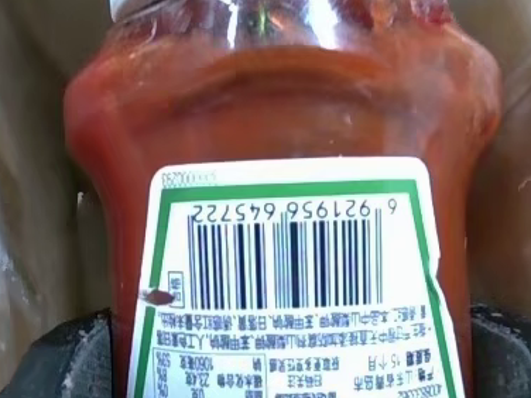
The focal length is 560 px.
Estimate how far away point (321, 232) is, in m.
0.070
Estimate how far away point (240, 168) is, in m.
0.071
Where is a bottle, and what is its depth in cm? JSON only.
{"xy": [284, 109], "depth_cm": 7.0}
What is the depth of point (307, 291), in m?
0.071
